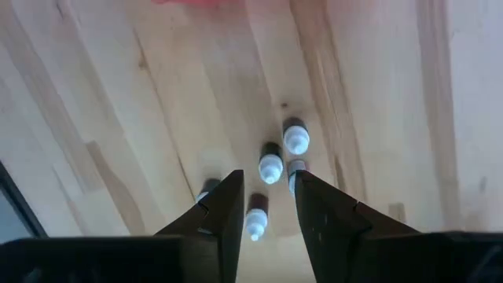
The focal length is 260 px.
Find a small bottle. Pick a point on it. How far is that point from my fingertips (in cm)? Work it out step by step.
Where the fingertips would meet: at (275, 184), depth ≈ 10.9 cm
Small bottle: at (295, 138), depth ≈ 17.6 cm
Forward = object depth − fingertip depth = 17.6 − 10.9 = 6.7 cm
Right of the fingertips ≈ 2.1 cm
Down from the fingertips ≈ -2.0 cm
Total distance = √(forward² + right² + down²) = √(6.7² + 2.1² + (-2.0)²) = 7.3 cm
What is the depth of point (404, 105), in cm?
19.6
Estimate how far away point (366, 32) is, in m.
0.182
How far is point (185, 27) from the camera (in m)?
0.194
